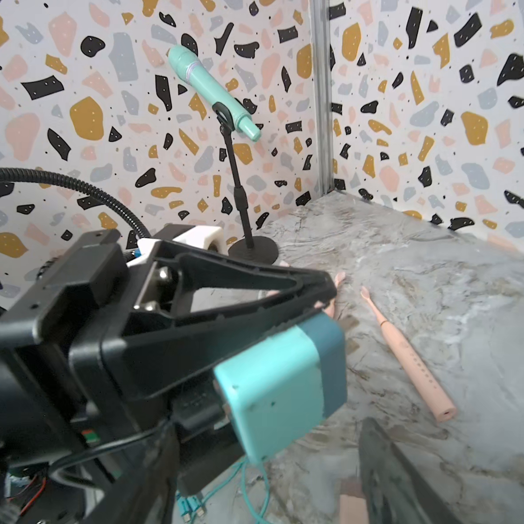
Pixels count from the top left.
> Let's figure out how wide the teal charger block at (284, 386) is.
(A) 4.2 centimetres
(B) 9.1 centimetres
A
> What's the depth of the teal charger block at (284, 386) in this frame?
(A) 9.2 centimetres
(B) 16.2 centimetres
A
